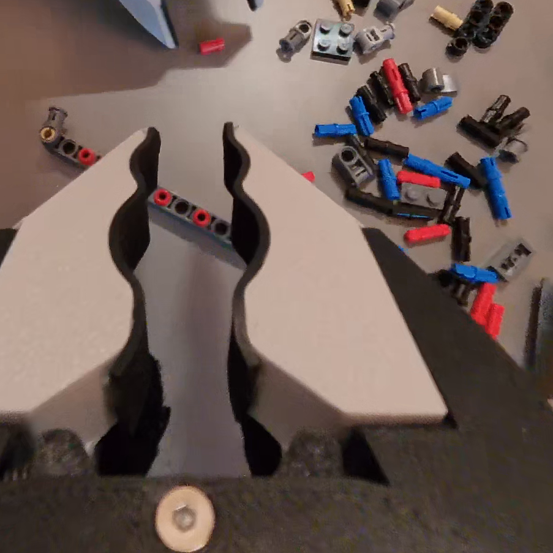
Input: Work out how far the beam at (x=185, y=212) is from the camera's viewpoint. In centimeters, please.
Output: The beam at (x=185, y=212) sits about 17.7 cm away.
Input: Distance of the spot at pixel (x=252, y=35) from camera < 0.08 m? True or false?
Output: false
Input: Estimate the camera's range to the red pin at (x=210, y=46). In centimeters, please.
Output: I'd say 18.4 cm.
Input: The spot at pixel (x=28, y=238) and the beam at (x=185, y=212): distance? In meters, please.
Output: About 0.095 m apart.
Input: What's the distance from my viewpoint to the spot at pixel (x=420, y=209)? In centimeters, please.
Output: Roughly 19.2 cm.
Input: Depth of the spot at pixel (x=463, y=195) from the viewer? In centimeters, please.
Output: Depth: 19.7 cm.
